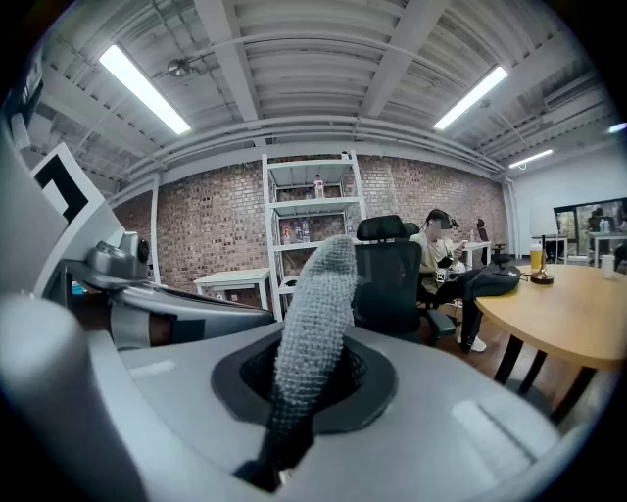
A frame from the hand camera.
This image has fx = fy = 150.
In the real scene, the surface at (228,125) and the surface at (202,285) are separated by 7.0 feet, point to point.
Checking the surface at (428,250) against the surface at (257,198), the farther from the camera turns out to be the surface at (257,198).
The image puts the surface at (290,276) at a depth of 6.6 feet.
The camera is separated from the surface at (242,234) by 6.5 feet.
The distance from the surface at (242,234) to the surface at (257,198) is 1.8 feet.
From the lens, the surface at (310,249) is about 6.7 feet away.
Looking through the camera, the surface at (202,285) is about 4.5 feet away.
